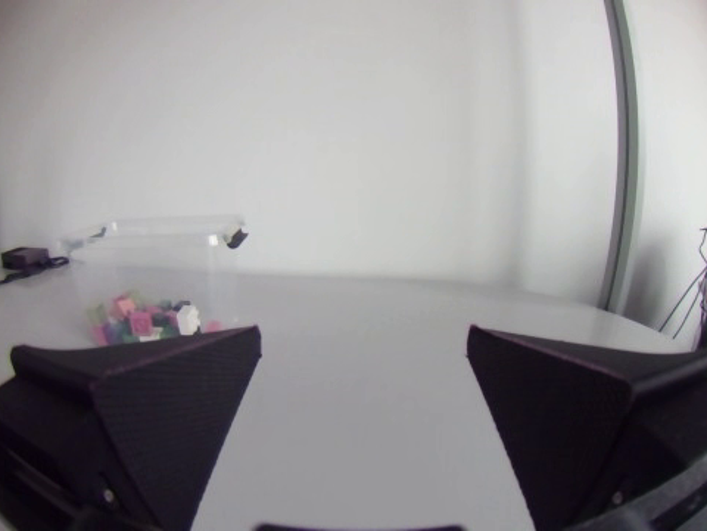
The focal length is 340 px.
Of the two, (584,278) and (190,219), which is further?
(584,278)

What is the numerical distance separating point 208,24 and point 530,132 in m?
0.895

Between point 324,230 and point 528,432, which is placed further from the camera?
point 324,230

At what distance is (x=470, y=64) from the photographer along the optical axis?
0.672m

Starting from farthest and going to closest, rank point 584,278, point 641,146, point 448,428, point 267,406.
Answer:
point 584,278 > point 641,146 > point 267,406 > point 448,428

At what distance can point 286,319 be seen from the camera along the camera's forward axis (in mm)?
573

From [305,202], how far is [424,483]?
2.172 feet

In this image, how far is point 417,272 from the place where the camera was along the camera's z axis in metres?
0.819

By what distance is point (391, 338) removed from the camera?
513 millimetres

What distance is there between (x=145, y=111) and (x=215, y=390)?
3.174ft

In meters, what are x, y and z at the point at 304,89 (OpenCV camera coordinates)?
(-0.121, -0.414, 0.710)

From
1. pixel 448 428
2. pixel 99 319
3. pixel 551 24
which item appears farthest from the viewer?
pixel 551 24

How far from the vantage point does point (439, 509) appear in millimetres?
213

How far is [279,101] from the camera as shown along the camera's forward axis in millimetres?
720

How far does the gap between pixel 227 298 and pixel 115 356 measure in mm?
460

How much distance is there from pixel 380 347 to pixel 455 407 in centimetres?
16.5

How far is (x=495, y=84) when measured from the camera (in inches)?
26.89

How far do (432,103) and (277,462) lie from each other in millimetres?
757

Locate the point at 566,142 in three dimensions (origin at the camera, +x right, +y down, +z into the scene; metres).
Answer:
(0.558, -0.319, 0.709)

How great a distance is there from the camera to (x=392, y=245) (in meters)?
0.803

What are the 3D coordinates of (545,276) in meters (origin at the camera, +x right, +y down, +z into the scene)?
(0.523, 0.036, 0.808)

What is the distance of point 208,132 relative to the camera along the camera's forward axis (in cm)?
74.4

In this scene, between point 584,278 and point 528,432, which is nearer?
point 528,432
